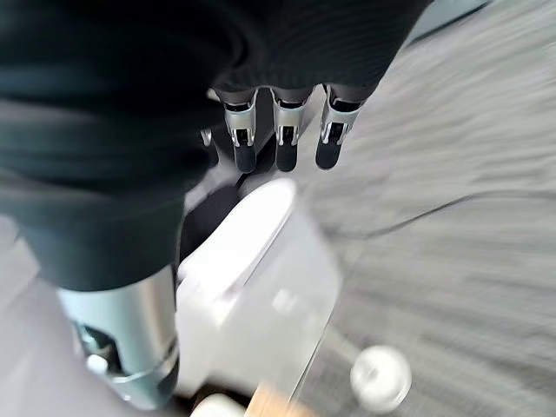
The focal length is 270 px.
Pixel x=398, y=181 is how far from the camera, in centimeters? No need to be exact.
Approximately 108 cm.
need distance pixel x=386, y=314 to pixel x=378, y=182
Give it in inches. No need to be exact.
Estimated: 23 in.
